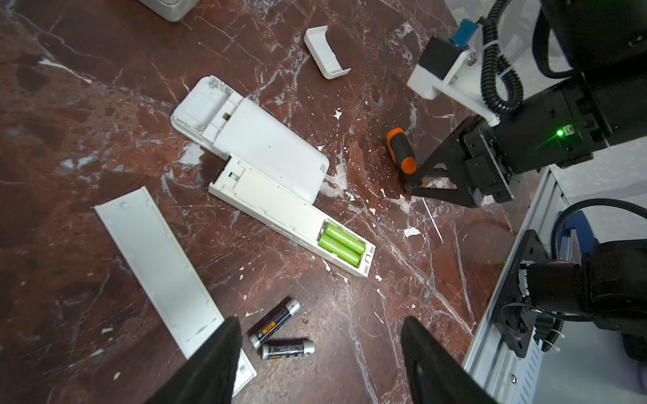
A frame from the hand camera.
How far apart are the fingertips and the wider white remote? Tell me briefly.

approx 14.7 cm

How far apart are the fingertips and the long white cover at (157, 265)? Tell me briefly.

approx 12.8 cm

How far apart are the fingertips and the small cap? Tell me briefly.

approx 27.9 cm

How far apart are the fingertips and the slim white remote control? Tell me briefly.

approx 10.8 cm

